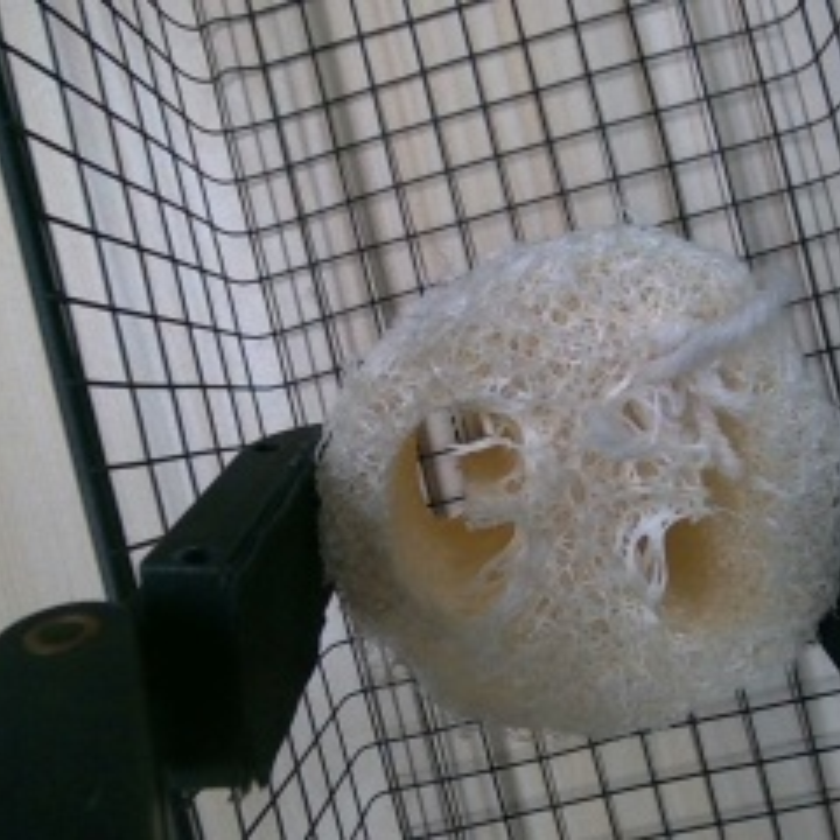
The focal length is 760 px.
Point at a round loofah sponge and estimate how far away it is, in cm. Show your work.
Location: (617, 582)
Edges: (340, 595), (818, 388)
Size in the image = sqrt((818 - 340)**2 + (595 - 388)**2) = 521 px
Actual size ~ 5.3 cm
Distance from the camera = focal length * actual size / size in the image = 760 * 5.3 / 521 = 7.7 cm
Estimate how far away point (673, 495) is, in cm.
7.2
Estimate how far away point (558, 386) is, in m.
0.070
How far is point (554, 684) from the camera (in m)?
0.077
